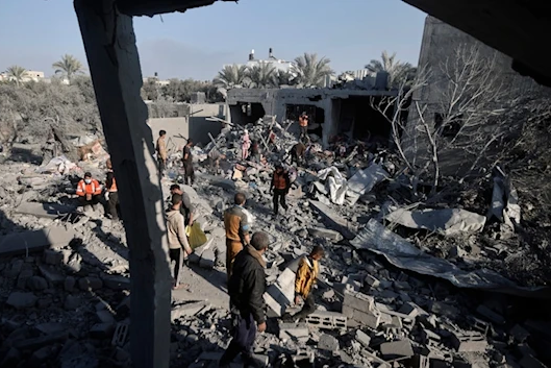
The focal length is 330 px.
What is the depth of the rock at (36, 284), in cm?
452.7
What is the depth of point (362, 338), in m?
4.031
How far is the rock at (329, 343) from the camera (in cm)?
382.0
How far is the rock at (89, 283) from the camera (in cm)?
467.6
